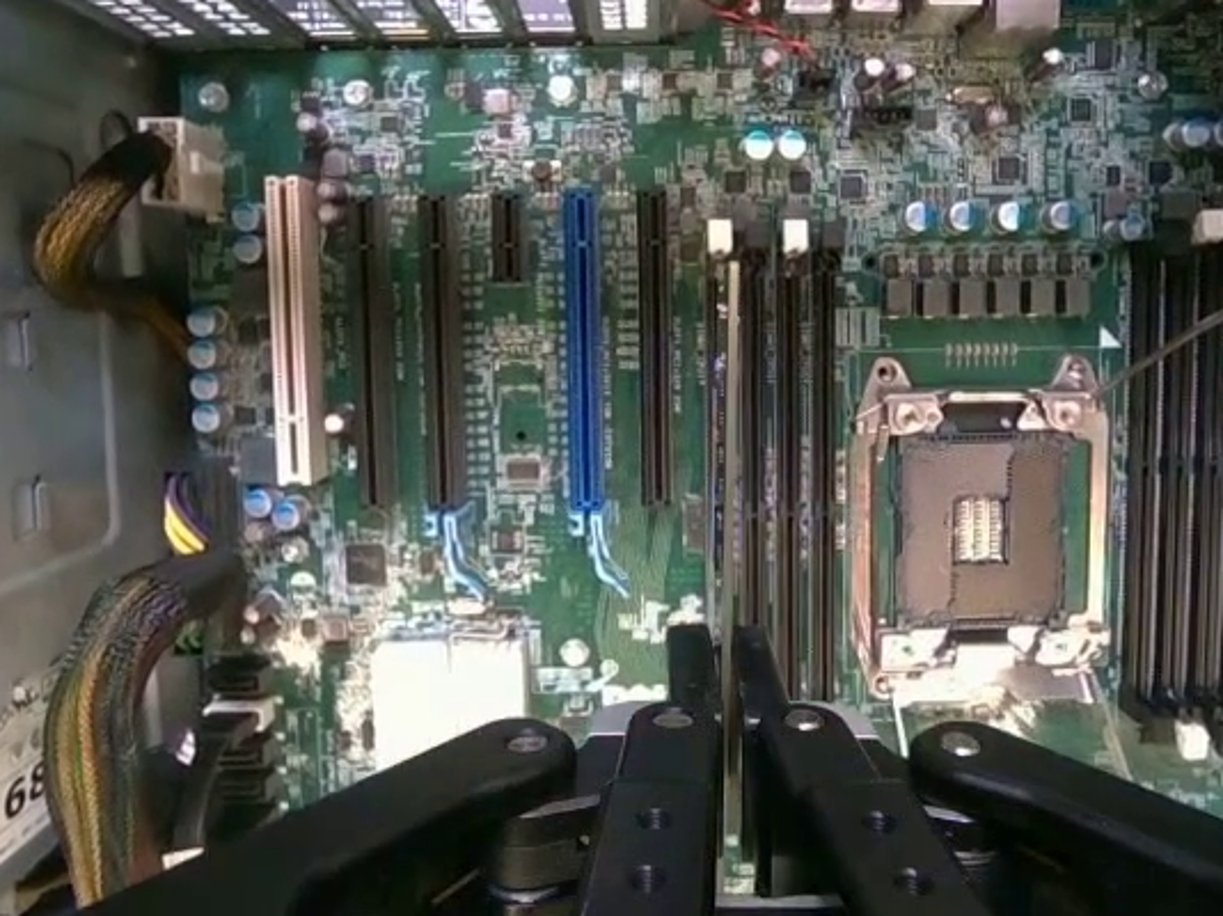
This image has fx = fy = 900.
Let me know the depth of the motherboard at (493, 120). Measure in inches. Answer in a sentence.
From where the picture was taken, the motherboard at (493, 120) is about 10.2 inches away.
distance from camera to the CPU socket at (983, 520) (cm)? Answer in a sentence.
The CPU socket at (983, 520) is at a depth of 26.6 centimetres.
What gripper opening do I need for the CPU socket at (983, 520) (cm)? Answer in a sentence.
Measured across, the CPU socket at (983, 520) comes to 7.7 centimetres.
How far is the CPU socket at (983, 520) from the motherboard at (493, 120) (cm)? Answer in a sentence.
The straight-line distance between the CPU socket at (983, 520) and the motherboard at (493, 120) is 18.5 centimetres.
